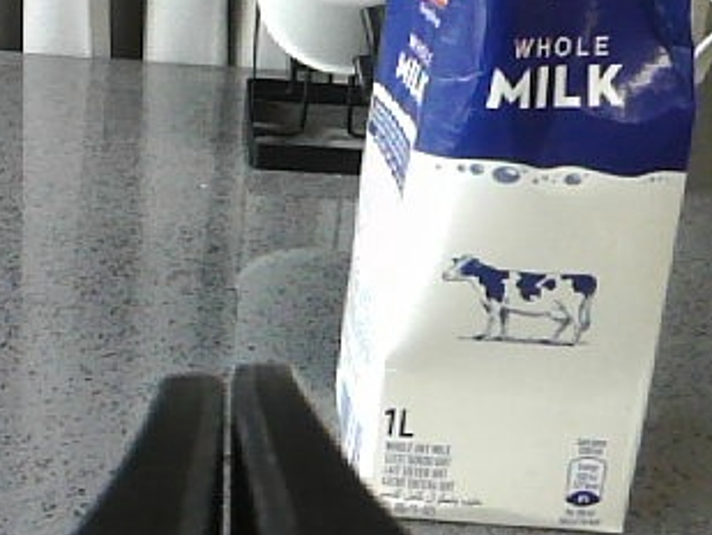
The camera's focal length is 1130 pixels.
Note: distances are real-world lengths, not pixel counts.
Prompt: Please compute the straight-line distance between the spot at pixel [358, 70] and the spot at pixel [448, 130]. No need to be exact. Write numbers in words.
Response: Eleven inches.

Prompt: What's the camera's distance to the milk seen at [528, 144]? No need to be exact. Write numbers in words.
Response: Eleven inches.

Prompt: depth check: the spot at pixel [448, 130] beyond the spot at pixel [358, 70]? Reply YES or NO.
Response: NO.

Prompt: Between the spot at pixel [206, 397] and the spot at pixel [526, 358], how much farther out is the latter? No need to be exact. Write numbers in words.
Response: Eight inches.

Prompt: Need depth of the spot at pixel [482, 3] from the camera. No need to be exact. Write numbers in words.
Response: Ten inches.

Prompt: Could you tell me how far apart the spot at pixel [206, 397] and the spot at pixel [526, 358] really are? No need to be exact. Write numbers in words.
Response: Eight inches.

